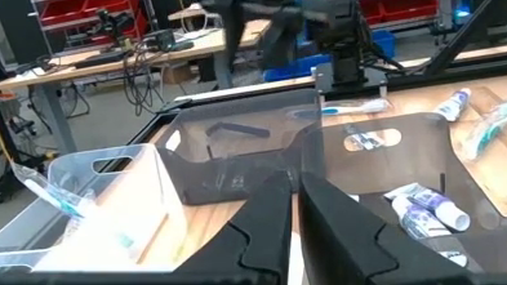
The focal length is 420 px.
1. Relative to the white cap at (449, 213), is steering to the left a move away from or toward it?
Away from
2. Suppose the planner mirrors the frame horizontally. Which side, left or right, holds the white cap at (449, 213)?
Left
